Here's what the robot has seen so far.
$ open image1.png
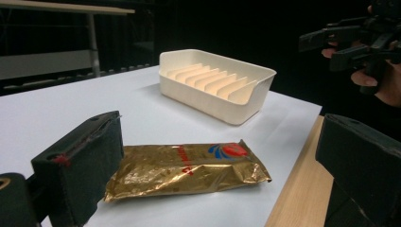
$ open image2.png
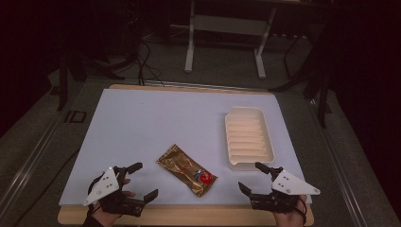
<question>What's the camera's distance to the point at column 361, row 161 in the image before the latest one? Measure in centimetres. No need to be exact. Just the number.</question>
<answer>7</answer>
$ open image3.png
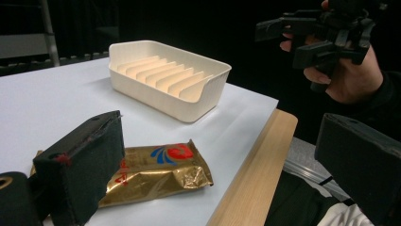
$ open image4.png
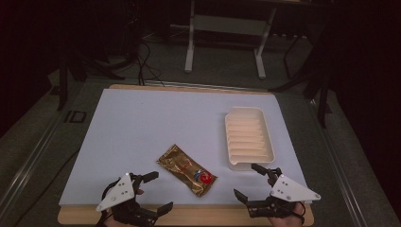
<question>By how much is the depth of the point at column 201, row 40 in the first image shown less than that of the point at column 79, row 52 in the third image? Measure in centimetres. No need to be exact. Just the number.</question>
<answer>108</answer>
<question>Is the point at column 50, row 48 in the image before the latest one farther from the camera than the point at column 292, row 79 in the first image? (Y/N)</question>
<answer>Y</answer>
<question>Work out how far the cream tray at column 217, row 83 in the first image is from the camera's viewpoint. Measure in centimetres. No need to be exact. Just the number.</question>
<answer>43</answer>
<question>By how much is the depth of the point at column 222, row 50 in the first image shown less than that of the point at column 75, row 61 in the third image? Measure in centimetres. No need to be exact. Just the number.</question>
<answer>111</answer>
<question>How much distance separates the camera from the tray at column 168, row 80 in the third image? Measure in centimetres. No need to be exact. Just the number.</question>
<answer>40</answer>
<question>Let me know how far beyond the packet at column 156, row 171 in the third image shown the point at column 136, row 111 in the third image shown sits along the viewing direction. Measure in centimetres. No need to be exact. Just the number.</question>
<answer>16</answer>
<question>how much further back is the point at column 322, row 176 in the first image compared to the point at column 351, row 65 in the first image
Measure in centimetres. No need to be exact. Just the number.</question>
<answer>7</answer>
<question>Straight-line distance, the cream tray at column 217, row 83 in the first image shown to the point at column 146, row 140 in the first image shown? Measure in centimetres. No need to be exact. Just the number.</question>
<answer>19</answer>
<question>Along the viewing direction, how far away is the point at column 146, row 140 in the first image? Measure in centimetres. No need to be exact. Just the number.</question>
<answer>32</answer>
